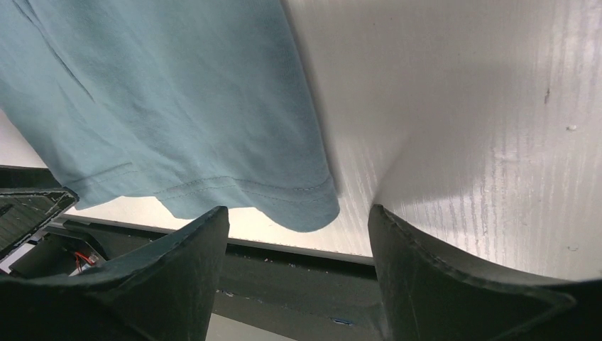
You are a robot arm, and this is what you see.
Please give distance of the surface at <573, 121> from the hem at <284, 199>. 4.6 inches
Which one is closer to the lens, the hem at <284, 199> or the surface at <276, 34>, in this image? the surface at <276, 34>
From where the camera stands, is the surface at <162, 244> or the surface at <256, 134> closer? the surface at <162, 244>
